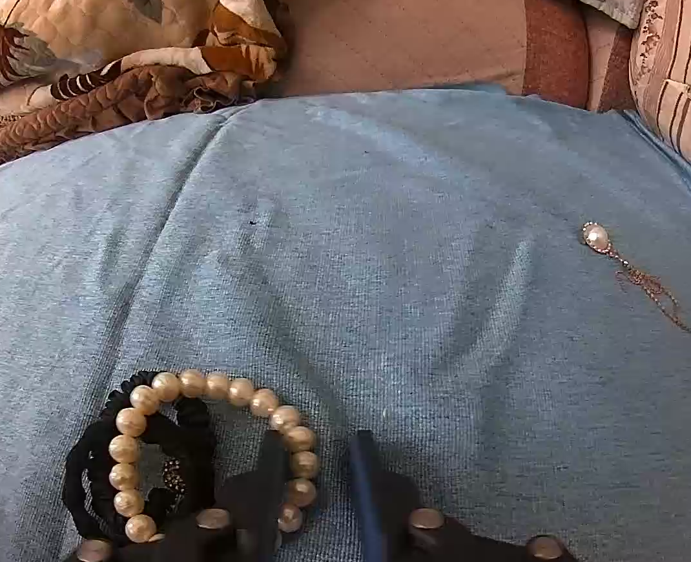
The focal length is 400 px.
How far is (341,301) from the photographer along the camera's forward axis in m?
0.162

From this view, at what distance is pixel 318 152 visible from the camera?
25.6cm

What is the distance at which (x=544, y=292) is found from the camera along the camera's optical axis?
0.543 feet

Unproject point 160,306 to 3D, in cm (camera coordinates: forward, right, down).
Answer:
(16.4, -8.3, 1.0)

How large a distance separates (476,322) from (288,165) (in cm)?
15.6

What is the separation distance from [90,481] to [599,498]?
173 mm

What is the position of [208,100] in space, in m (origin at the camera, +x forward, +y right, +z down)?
(0.343, -0.128, -0.181)

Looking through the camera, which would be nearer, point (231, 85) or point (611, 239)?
point (611, 239)

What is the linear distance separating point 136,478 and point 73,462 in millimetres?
28

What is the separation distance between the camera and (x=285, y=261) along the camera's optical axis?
0.180 metres

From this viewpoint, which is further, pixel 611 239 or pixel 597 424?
pixel 611 239

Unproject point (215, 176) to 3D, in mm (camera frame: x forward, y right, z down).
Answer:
(239, -82, -69)

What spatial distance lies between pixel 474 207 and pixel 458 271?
0.055 m

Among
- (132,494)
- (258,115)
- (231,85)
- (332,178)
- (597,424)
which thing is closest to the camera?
(132,494)

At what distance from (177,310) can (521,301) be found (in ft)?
0.492

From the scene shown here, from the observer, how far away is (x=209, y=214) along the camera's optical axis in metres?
0.209

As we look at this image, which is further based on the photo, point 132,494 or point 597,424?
point 597,424

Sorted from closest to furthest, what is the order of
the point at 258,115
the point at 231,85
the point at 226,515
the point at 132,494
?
the point at 226,515 < the point at 132,494 < the point at 258,115 < the point at 231,85

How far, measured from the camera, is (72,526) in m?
0.094

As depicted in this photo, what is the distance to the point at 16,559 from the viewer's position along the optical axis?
0.079m

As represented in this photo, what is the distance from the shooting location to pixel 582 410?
0.124 meters

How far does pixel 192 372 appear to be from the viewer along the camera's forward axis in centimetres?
12.5

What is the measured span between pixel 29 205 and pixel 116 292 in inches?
6.93
